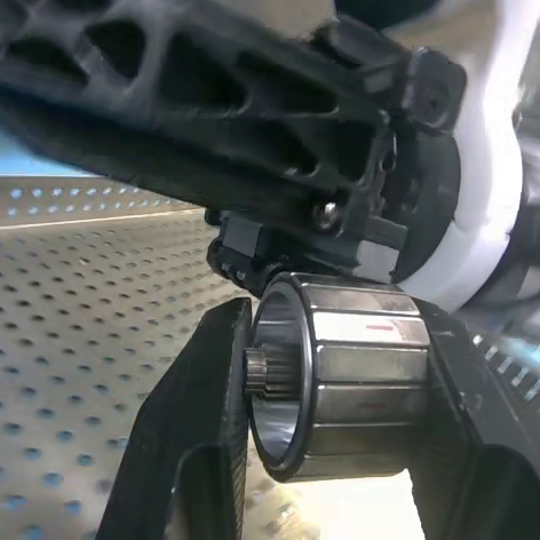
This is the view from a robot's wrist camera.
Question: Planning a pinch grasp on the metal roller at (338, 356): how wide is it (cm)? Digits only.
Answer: 2.8

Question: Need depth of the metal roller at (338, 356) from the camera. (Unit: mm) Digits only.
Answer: 68

